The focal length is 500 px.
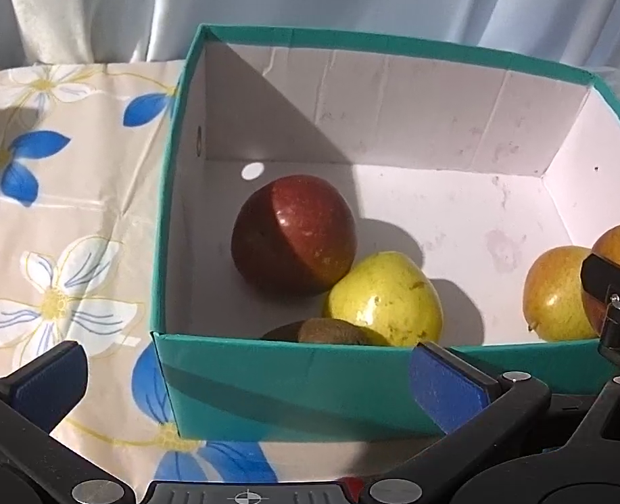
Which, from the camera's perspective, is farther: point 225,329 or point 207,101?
point 207,101

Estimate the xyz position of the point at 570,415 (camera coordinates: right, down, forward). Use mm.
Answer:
(50, 31, 83)

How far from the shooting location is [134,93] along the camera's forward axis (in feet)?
1.295

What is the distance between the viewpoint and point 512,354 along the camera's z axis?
0.547 feet

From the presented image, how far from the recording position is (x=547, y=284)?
260 mm

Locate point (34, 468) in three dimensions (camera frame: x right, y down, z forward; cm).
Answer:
(-4.0, 3.3, 6.3)

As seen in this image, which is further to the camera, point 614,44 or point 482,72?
point 614,44

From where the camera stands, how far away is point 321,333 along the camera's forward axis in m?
0.209

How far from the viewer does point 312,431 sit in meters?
0.221

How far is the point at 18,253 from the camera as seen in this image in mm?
282

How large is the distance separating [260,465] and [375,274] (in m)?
0.107

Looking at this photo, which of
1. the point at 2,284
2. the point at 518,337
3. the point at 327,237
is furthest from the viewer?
the point at 518,337

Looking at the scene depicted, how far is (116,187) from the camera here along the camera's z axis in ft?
1.067

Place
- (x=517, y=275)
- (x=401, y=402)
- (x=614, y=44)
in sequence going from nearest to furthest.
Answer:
1. (x=401, y=402)
2. (x=517, y=275)
3. (x=614, y=44)

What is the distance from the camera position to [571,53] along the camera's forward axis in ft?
1.681

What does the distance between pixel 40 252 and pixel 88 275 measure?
3.9cm

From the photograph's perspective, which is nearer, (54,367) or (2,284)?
(54,367)

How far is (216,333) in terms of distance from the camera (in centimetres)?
26.9

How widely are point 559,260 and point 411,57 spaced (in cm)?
15.3

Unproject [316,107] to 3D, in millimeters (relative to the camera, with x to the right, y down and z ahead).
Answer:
(5, -95, 326)

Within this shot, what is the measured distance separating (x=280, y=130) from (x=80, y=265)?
6.31 inches

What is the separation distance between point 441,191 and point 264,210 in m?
0.168

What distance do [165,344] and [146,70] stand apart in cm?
34.3
